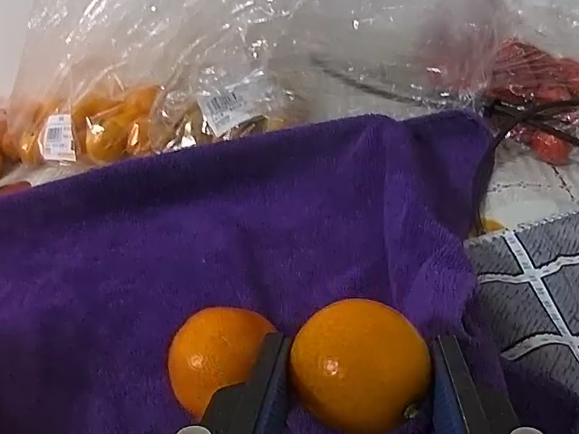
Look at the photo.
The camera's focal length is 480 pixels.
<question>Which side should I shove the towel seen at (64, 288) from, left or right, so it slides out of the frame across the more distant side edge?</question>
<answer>left</answer>
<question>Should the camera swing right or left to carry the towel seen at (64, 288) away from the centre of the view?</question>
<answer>right</answer>
